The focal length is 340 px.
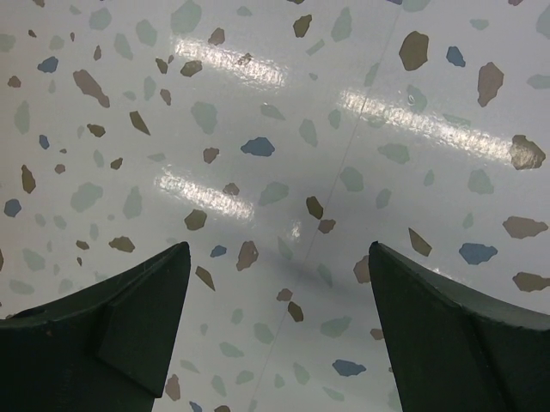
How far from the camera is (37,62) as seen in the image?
21.6cm

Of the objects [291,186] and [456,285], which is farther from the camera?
[291,186]

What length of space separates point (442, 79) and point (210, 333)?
0.20 meters

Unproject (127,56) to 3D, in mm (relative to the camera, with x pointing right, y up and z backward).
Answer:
(-94, 94, -203)

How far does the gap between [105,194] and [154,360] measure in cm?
15.1

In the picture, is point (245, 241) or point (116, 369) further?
point (245, 241)

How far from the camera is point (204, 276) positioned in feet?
0.72

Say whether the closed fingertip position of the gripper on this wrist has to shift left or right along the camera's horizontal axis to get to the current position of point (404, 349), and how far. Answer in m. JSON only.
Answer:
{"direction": "right", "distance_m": 0.040}

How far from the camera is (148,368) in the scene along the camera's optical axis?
102 mm

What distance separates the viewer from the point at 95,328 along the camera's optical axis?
0.243 feet

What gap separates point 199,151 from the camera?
0.20m

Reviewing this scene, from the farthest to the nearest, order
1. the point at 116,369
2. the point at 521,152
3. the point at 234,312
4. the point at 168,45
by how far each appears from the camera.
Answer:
the point at 234,312, the point at 168,45, the point at 521,152, the point at 116,369

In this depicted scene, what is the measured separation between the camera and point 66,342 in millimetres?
64

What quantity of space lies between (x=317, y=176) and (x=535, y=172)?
112mm

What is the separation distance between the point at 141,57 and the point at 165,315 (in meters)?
0.16

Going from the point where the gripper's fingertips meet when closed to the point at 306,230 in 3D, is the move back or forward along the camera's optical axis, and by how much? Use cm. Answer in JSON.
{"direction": "forward", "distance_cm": 5.1}

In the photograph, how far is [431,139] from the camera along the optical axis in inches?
7.03

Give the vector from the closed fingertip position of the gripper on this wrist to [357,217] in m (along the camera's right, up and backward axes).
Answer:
(0.044, 0.014, -0.044)

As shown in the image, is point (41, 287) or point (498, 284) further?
point (41, 287)

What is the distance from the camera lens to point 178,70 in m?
0.20

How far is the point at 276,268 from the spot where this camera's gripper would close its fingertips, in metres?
0.06

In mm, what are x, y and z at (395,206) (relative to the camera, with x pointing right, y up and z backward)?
(63, 3, -188)

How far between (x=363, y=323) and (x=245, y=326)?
0.247 feet

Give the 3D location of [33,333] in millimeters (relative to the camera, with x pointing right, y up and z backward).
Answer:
(-41, -20, -55)

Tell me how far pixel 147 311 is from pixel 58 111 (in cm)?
18.5

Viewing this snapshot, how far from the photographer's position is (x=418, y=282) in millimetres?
96

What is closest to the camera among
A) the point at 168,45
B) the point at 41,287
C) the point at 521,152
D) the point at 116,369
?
the point at 116,369
